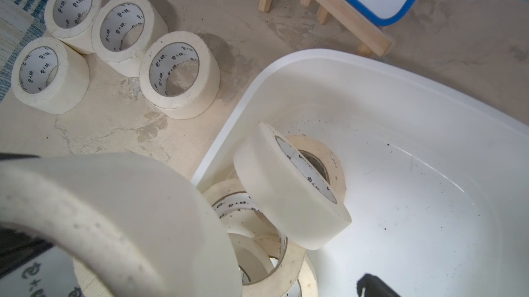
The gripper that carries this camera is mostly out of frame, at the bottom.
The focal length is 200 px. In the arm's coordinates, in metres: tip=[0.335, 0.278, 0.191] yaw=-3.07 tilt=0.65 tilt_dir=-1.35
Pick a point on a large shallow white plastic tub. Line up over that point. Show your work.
Large shallow white plastic tub: at (449, 169)
Where the gripper would land: (279, 254)
Gap right in the picture ≈ 0.196 m
Gap up in the picture ≈ 0.083 m
Picture right, in the arm's axes = (cos(yaw), sin(yaw)) = (cos(-3.07), sin(-3.07)) = (-0.997, -0.072)
Picture up, in the arm's axes = (-sin(yaw), cos(yaw)) = (0.072, -0.997)
Move = gap right × picture right + gap up × picture up = 0.196 × (-0.997, -0.072) + 0.083 × (0.072, -0.997) = (-0.189, -0.097) m
Goal = tip + move = (0.335, 0.278) + (-0.189, -0.097) = (0.146, 0.181) m
Distance to move = √((-0.189)² + (-0.097)²) = 0.212 m
Lined up before the move (within 0.02 m)? 0.212 ≥ 0.02, so no
